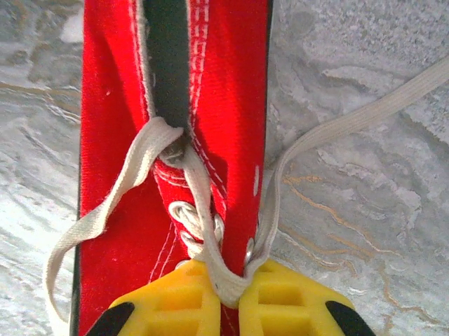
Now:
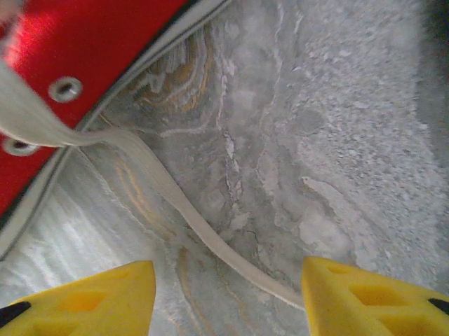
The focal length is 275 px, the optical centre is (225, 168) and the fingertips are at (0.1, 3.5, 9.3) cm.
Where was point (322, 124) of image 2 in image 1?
[314, 18]
